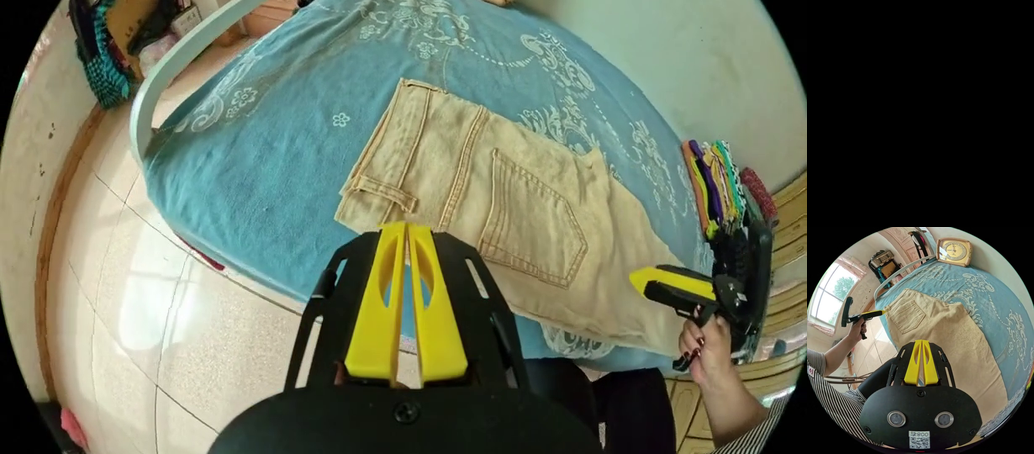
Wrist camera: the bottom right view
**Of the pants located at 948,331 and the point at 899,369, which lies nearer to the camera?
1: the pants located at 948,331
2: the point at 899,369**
2

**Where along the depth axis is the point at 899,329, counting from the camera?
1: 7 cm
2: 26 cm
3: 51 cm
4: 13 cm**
2

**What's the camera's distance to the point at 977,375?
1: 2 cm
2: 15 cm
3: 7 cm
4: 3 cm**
2

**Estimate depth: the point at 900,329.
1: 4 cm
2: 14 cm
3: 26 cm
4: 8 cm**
3

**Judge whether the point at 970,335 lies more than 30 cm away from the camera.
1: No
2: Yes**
1

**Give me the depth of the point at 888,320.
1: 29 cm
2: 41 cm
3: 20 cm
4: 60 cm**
1

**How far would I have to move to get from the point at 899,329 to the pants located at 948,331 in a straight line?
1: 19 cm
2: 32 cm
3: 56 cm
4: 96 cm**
1

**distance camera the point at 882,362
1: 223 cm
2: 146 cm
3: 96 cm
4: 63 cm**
3

